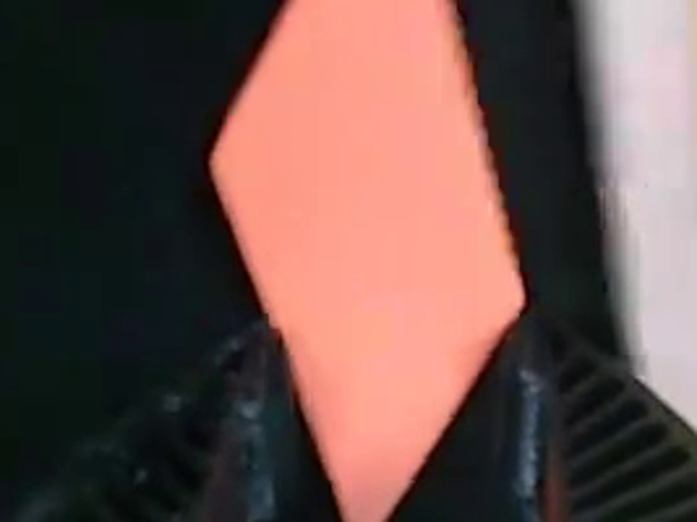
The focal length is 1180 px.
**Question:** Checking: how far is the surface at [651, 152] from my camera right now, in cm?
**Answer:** 11.5 centimetres

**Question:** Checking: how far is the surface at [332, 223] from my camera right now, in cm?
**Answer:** 12.8 centimetres

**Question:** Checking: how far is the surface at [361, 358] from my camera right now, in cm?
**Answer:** 13.6 centimetres

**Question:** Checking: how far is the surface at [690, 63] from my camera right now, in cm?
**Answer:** 11.2 centimetres

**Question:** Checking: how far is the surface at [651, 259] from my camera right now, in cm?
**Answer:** 11.9 centimetres

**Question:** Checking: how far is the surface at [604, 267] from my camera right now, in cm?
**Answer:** 13.3 centimetres

